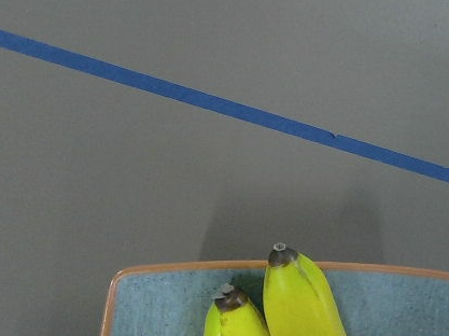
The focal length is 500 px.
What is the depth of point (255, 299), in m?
0.272
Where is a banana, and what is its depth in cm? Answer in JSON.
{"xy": [300, 310], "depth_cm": 25.1}
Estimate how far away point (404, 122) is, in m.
0.361
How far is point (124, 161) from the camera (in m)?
0.317
